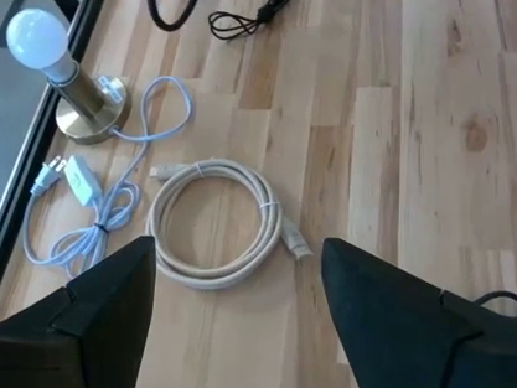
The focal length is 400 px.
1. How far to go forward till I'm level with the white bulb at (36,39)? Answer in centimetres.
32.3 centimetres
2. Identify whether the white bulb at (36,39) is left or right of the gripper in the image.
left
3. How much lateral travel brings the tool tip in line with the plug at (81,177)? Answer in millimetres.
left by 145 millimetres
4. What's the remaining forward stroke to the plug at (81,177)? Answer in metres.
0.321 metres
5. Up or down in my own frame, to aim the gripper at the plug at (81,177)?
down
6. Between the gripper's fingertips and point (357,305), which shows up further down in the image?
point (357,305)
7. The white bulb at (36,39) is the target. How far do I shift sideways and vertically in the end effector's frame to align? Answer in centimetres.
left by 17.5 centimetres and up by 6.4 centimetres
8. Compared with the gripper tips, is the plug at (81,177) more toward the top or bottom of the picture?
top
